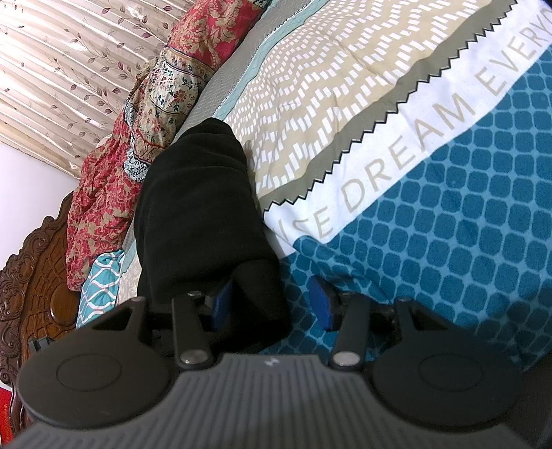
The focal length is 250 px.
* **the red flowered blanket at (103,193) or the pants at (193,193) in front:** The pants
* **farther of the spot at (230,215) and the spot at (347,14):** The spot at (347,14)
* **the spot at (155,38) camera depth:** 999 mm
* **viewer distance to the spot at (317,290):** 110 mm
* **3D dist the pants at (193,193) to the spot at (323,212):** 101 mm
